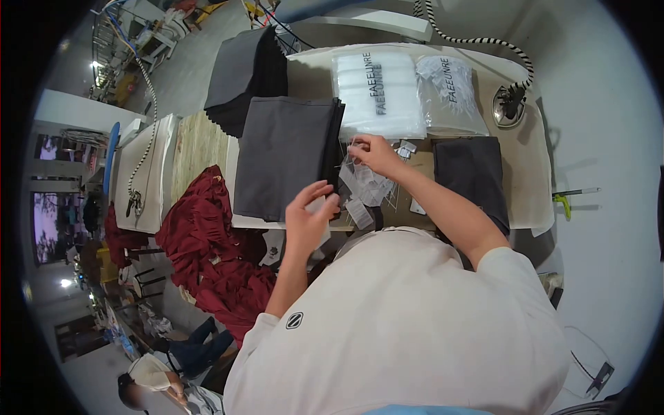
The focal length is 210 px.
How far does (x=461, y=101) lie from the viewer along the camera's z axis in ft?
2.035

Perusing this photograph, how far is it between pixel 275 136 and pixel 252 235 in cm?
63.8

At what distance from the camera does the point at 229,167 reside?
2.727ft

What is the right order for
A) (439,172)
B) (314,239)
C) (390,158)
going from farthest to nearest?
(439,172)
(390,158)
(314,239)

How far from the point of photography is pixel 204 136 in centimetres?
92.9

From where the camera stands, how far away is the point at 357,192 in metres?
0.690

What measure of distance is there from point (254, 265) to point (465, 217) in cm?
91.7

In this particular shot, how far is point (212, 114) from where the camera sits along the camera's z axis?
620 millimetres

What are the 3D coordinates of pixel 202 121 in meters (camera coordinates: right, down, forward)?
(-0.850, -0.534, 0.942)

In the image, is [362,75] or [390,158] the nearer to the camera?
[390,158]

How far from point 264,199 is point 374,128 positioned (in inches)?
16.34

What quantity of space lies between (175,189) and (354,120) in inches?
44.95

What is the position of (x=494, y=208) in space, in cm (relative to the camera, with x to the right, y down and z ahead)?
(45.4, -1.3, 55.8)

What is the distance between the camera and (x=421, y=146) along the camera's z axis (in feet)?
2.264

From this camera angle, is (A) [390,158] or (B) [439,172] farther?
(B) [439,172]

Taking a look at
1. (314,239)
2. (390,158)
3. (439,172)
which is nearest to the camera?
(314,239)

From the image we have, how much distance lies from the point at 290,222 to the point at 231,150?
67.3cm

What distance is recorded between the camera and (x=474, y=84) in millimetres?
639

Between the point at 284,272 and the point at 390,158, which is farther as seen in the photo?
the point at 390,158

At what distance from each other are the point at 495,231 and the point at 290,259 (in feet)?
1.291

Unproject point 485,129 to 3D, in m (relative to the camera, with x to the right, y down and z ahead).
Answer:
(0.470, -0.287, 0.585)

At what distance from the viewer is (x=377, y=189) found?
2.293ft

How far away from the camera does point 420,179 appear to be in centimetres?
41.9
